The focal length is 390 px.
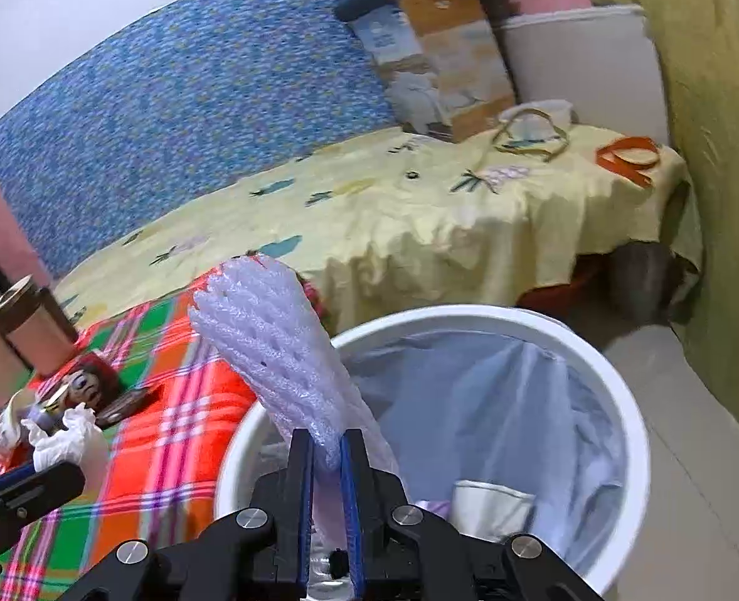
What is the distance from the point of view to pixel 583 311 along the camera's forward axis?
97.3 centimetres

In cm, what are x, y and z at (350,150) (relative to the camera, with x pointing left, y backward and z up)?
(5.4, -132.3, 54.3)

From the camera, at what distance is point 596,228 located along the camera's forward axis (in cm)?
63.3

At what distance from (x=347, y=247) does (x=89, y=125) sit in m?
1.310

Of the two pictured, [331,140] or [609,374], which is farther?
[331,140]

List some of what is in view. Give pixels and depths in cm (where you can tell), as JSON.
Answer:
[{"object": "bin", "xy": [625, 433], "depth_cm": 15.7}, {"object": "foam net", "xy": [268, 344]}]

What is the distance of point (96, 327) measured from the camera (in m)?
0.480

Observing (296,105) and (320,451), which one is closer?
(320,451)

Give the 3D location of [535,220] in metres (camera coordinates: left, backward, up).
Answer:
(-0.290, -0.621, 0.144)

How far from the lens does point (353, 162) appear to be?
118.9cm

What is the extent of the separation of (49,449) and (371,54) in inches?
58.77

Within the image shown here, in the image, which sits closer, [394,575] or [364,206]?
[394,575]

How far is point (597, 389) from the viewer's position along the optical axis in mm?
195

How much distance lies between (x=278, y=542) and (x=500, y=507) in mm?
224

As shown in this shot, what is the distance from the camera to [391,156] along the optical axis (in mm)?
1138

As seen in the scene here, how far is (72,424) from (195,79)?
1471 millimetres

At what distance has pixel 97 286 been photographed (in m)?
0.973

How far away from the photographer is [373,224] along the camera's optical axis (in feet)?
2.167
